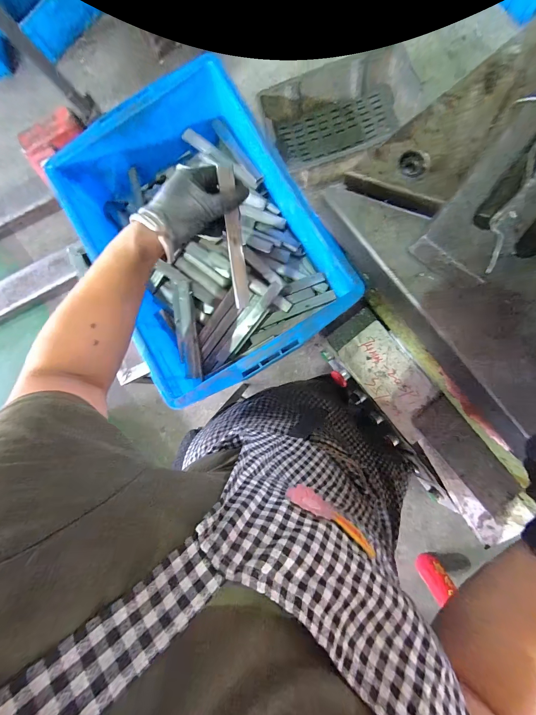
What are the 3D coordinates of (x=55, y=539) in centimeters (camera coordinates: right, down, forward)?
(-9.3, 8.0, 12.6)

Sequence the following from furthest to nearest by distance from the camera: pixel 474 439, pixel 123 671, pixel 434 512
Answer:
pixel 434 512 > pixel 474 439 > pixel 123 671

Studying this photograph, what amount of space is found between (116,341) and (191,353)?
7.87 inches

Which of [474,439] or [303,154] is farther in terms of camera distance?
[303,154]

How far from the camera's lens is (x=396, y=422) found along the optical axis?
49.1 cm

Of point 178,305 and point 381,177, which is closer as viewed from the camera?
point 381,177

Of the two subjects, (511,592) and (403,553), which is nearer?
(511,592)

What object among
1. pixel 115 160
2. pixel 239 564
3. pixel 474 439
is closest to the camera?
pixel 239 564

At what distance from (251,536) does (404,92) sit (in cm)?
171.3

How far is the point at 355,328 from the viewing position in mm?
525

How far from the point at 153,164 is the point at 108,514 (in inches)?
26.60

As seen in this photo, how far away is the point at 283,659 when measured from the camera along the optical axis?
154 millimetres

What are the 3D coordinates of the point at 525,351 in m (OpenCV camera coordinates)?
(0.309, -0.007, 0.347)

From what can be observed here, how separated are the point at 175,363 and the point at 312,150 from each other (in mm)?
1258

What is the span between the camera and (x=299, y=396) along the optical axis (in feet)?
1.774

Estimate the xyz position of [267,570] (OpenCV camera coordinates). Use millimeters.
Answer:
(0, 116, 157)

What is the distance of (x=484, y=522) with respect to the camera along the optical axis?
18.95 inches

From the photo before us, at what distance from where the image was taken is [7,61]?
1.607m

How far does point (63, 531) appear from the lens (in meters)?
0.131

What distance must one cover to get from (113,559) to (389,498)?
0.516 metres

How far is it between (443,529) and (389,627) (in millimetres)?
1267

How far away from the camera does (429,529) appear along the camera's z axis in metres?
1.184

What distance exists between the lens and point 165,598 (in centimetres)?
13.2
